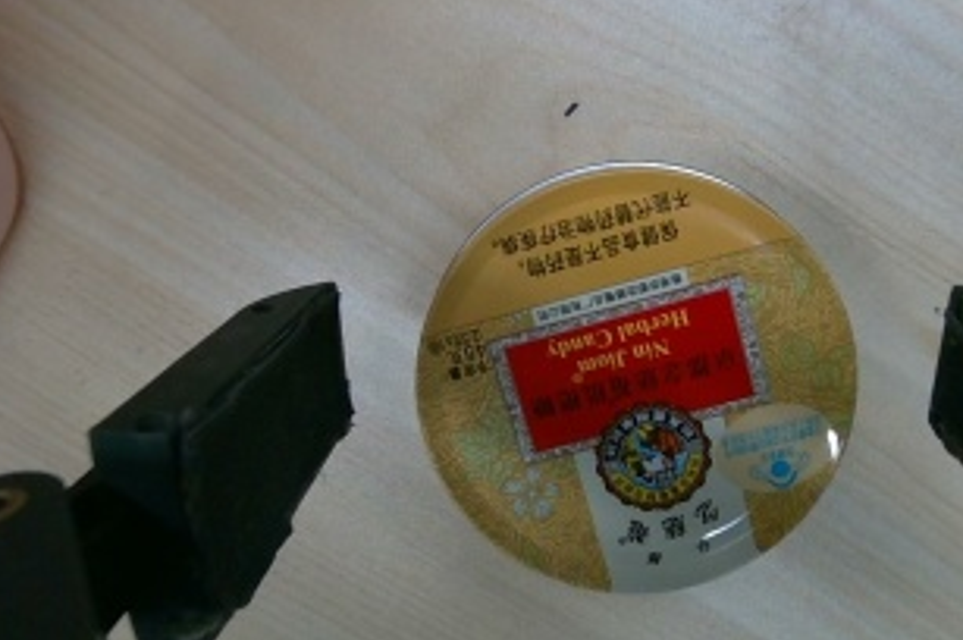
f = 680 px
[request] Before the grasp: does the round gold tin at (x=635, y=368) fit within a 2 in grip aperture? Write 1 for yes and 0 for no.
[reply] 0
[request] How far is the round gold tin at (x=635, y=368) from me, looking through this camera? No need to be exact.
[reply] 11 cm
